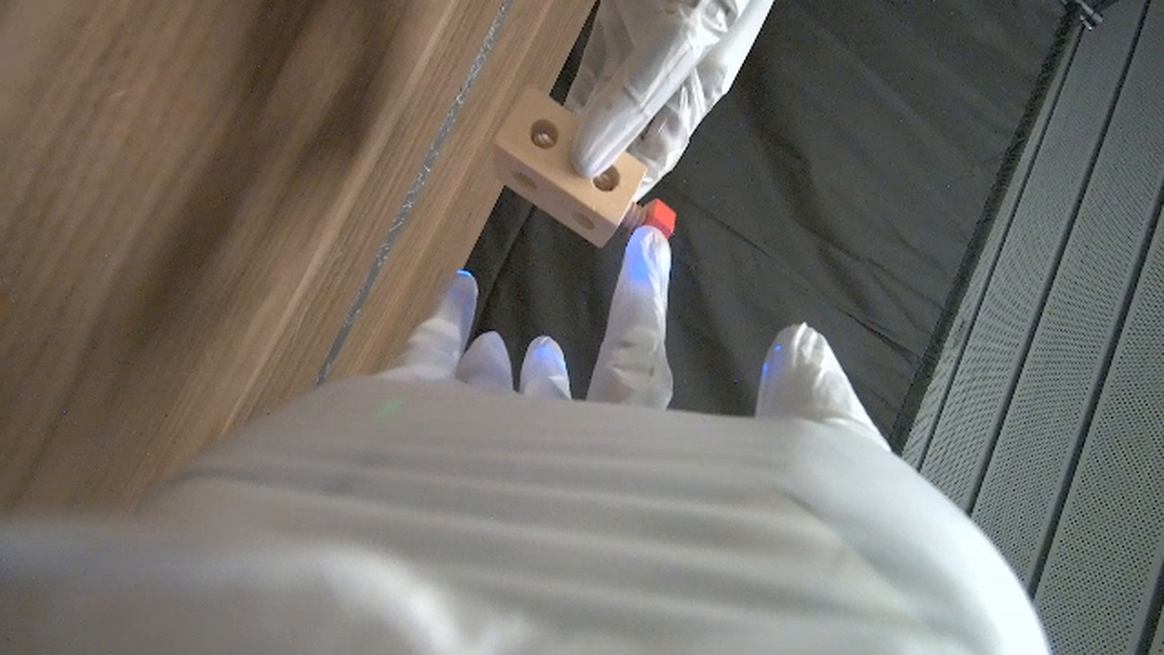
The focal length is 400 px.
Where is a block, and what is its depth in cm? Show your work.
Pixel: (562, 166)
Endpoints: (502, 125), (628, 208)
Size in the image = √((628 - 502)² + (208 - 125)²) = 151 px
True size ≈ 5.8 cm
Distance from the camera = focal length × true size / size in the image = 400 × 5.8 / 151 = 15.4 cm
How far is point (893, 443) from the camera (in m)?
0.732
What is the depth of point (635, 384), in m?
0.118
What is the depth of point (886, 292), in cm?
73.8
